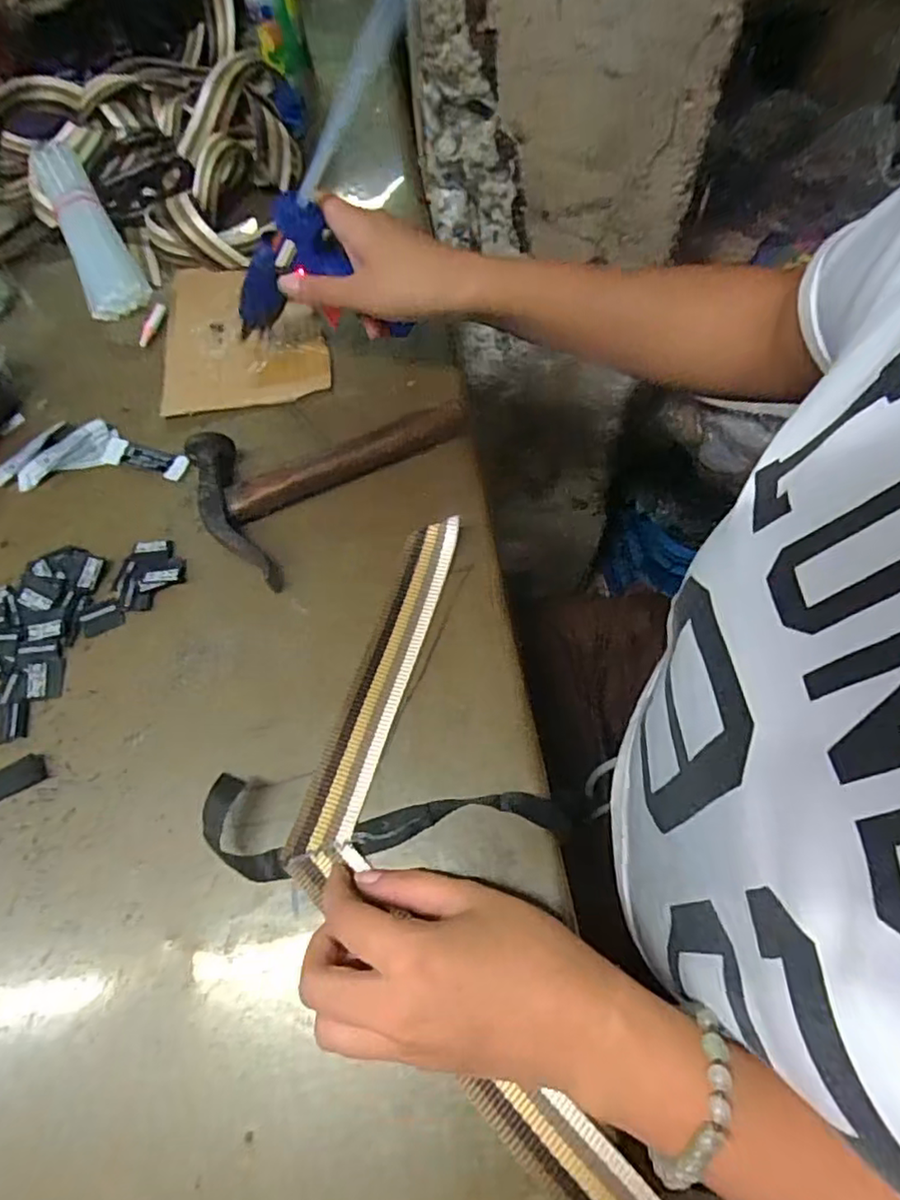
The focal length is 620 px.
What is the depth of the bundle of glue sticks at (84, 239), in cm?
53.7
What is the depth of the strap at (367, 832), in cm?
31.1
